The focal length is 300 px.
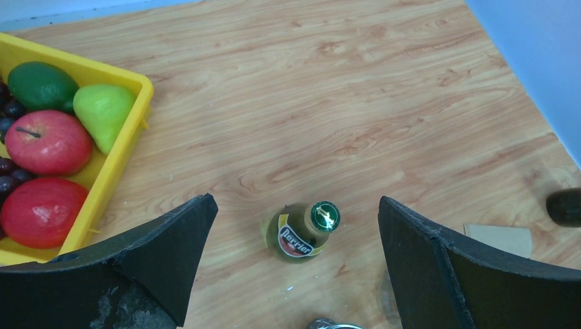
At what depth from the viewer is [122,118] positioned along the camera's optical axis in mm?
365

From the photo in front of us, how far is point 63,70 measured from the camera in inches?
14.79

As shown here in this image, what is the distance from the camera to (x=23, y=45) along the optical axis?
36.3cm

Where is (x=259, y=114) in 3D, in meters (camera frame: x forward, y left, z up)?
(0.463, 0.057, 0.083)

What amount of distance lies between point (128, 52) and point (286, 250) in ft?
1.294

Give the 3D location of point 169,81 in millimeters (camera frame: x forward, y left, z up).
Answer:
(453, 194, 131)

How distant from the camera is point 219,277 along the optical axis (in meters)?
0.378

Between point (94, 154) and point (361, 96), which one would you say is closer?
point (94, 154)

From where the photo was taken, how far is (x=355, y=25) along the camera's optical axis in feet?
1.840

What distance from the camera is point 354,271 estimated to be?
0.411 metres

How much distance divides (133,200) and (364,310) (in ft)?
1.117

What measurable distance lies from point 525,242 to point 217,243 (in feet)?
1.576

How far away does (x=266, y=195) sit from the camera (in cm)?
42.3

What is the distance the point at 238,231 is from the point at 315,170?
0.143 metres

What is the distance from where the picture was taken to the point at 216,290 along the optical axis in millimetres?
371

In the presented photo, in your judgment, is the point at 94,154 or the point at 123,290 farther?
the point at 94,154

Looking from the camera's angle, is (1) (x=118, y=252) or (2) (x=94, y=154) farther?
(2) (x=94, y=154)
